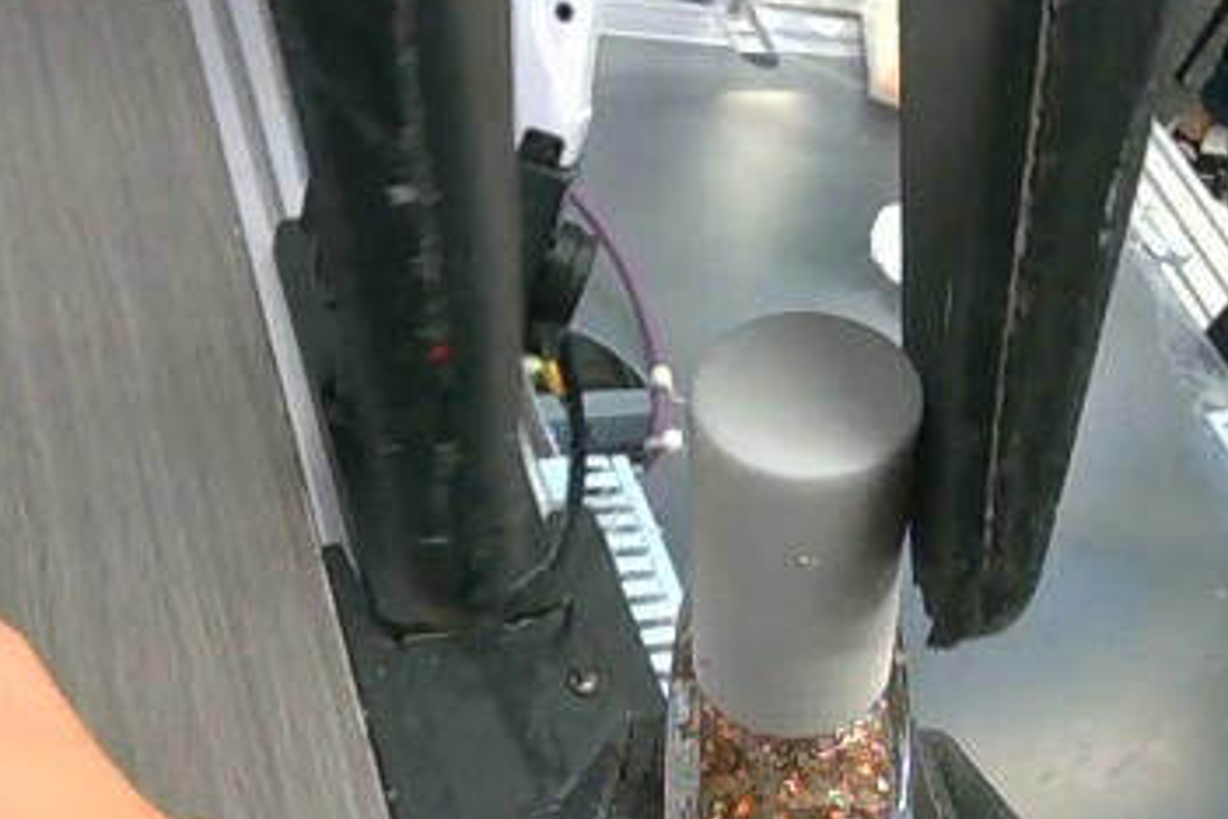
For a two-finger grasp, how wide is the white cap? About 1.4 centimeters across.
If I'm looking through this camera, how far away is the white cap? Looks like 8.7 centimeters.
